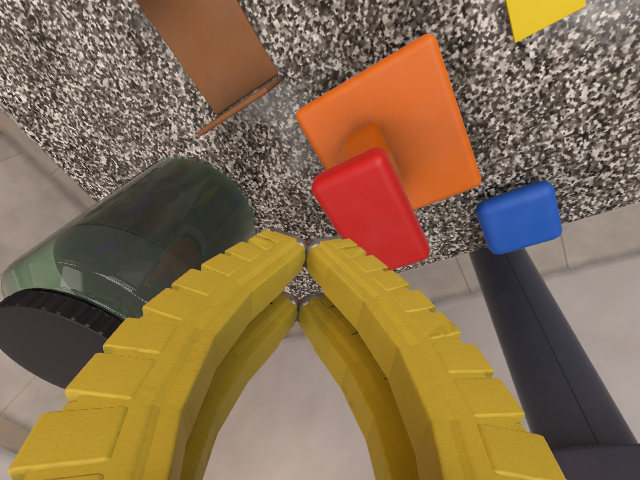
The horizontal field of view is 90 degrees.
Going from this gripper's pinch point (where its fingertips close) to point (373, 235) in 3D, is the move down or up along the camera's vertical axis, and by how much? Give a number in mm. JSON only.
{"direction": "up", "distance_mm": 21}

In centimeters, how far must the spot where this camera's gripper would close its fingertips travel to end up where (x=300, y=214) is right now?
34.6

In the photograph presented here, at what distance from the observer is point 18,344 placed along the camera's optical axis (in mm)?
295

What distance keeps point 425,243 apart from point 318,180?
0.318 feet

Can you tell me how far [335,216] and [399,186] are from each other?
0.168 feet

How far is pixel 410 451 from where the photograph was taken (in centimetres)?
9.0

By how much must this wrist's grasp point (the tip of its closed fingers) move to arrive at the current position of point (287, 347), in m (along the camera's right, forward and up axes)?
(-0.211, 2.002, -0.707)

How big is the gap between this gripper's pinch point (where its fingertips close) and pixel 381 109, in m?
0.236

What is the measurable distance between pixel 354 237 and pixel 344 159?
0.072 m

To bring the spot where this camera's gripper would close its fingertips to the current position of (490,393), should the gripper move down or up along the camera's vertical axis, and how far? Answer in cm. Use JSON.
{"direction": "down", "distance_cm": 1.8}

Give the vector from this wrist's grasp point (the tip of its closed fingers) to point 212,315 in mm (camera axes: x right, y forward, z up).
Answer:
(-21, -60, -3)

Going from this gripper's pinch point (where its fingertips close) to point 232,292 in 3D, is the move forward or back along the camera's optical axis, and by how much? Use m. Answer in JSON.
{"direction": "back", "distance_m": 0.050}

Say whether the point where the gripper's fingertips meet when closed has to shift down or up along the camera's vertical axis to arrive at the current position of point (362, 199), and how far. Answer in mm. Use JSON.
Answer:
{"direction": "up", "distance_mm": 47}

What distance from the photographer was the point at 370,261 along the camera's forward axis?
0.398 feet

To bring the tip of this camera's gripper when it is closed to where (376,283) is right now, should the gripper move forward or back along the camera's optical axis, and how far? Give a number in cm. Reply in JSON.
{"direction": "back", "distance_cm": 3.6}

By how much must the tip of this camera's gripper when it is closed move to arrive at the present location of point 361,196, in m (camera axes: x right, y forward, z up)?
(0.038, 0.082, 0.049)

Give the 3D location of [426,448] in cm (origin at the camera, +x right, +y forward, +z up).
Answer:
(2.3, 6.7, -4.4)

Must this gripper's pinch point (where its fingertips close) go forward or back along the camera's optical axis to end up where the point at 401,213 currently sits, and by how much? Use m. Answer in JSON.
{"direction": "forward", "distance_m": 0.086}

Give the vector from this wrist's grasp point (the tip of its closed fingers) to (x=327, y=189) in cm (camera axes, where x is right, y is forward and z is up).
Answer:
(1.4, 8.3, 5.4)

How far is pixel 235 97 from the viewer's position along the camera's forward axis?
0.392m
